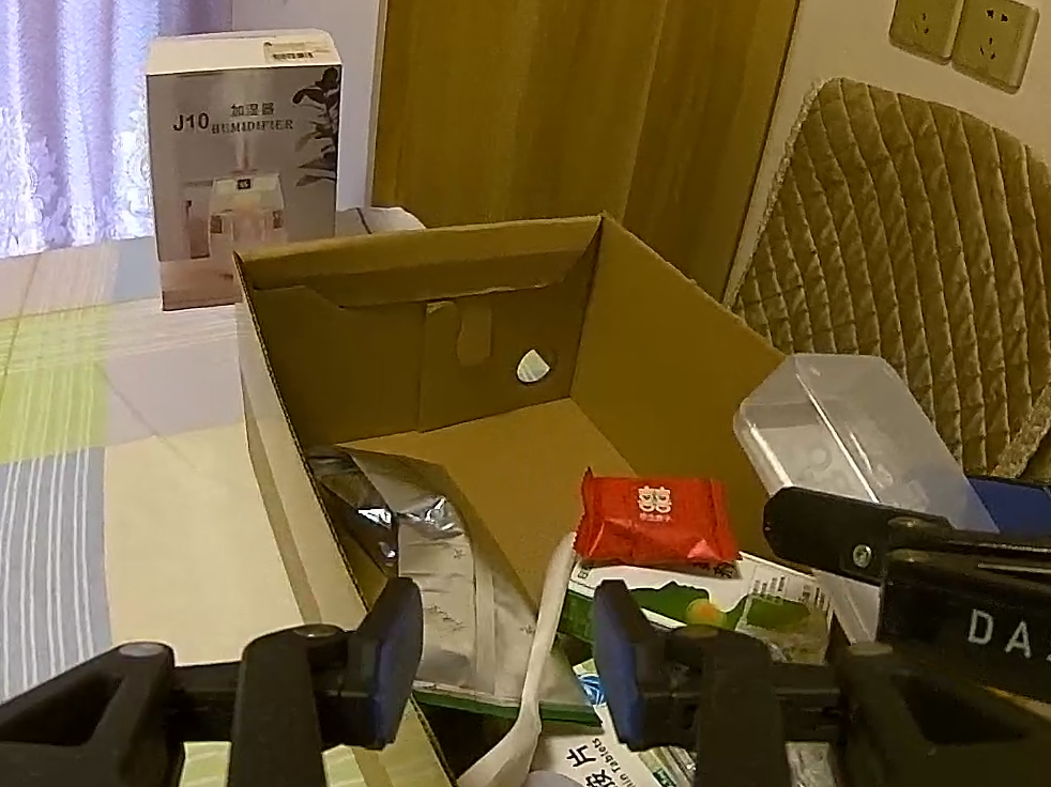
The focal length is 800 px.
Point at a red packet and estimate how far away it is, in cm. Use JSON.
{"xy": [630, 521], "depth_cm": 32.2}
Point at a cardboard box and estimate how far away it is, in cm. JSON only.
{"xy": [244, 114], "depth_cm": 48.4}
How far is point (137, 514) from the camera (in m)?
0.387
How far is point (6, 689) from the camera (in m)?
0.287
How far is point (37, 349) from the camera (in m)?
0.487
